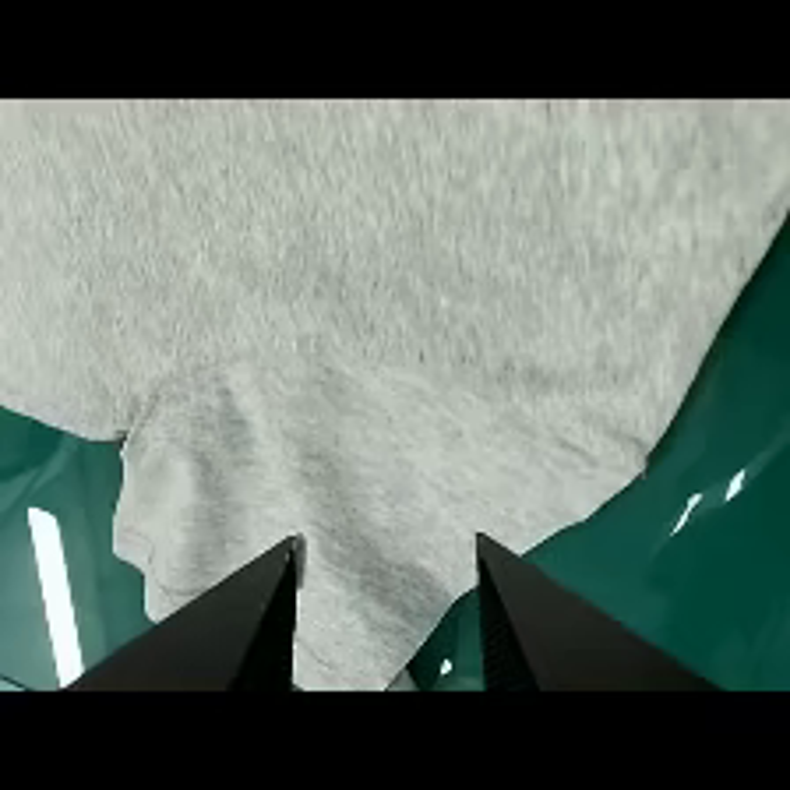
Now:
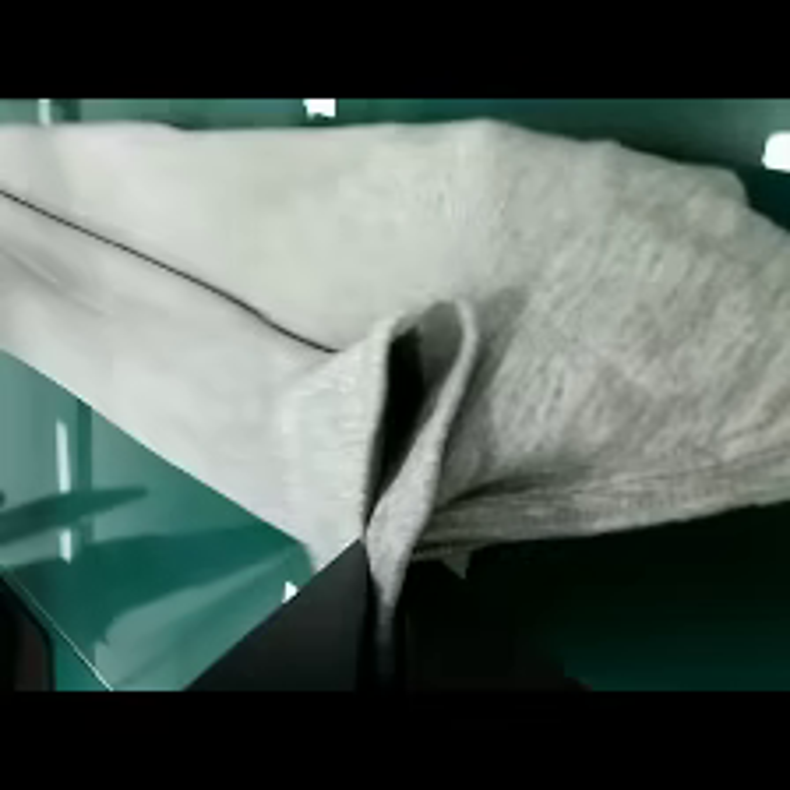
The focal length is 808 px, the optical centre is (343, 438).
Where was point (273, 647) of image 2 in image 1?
on the gripper
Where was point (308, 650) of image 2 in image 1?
on the gripper
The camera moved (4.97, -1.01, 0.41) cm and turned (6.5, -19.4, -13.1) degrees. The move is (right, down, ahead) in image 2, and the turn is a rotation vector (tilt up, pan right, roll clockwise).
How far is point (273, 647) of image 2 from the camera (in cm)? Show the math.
Match in image 1: it moves with the camera, so can't triangulate
Estimated depth ≈ 11.6 cm
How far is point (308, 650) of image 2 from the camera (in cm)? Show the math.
Match in image 1: it moves with the camera, so can't triangulate
Estimated depth ≈ 11.5 cm
